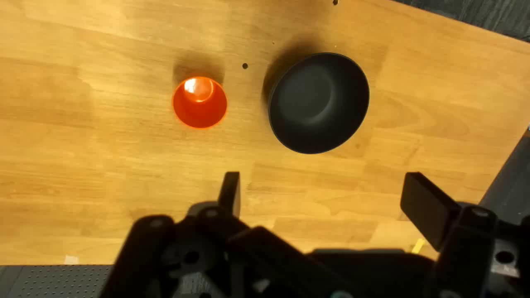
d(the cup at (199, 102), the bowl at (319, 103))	21.5 cm.
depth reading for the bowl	55.9 cm.
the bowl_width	17.4 cm.
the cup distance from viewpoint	50.5 cm.
